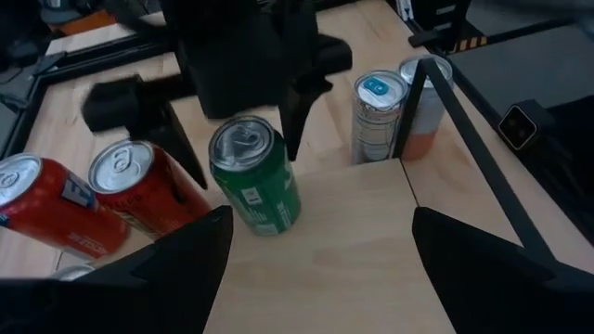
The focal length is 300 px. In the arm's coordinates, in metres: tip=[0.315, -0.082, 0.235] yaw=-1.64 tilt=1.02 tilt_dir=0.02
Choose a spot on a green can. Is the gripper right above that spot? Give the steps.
Green can: pixel (251, 165)
Where the gripper would land: (343, 328)
Error right in the picture ≈ -0.057 m
Error up in the picture ≈ 0.089 m
Picture right, in the arm's axes = (cos(yaw), sin(yaw)) = (cos(-1.64), sin(-1.64)) = (-0.069, -0.998)
Picture up, in the arm's axes = (-sin(yaw), cos(yaw)) = (0.998, -0.069)
Move = error right × picture right + error up × picture up = -0.057 × (-0.069, -0.998) + 0.089 × (0.998, -0.069) = (0.093, 0.051) m
Goal = tip + move = (0.315, -0.082) + (0.093, 0.051) = (0.408, -0.031) m
Length of the move = √(0.093² + 0.051²) = 0.106 m
Lined up (within 0.02 m)? 0.106 ≥ 0.02, so no
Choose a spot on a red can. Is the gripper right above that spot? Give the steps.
Red can: pixel (52, 210)
Where the gripper would land: (343, 328)
Error right in the picture ≈ -0.239 m
Error up in the picture ≈ 0.077 m
Picture right, in the arm's axes = (cos(yaw), sin(yaw)) = (cos(-1.64), sin(-1.64)) = (-0.069, -0.998)
Picture up, in the arm's axes = (-sin(yaw), cos(yaw)) = (0.998, -0.069)
Move = error right × picture right + error up × picture up = -0.239 × (-0.069, -0.998) + 0.077 × (0.998, -0.069) = (0.093, 0.233) m
Goal = tip + move = (0.315, -0.082) + (0.093, 0.233) = (0.408, 0.151) m
Length of the move = √(0.093² + 0.233²) = 0.251 m
Lined up (within 0.02 m)? 0.251 ≥ 0.02, so no
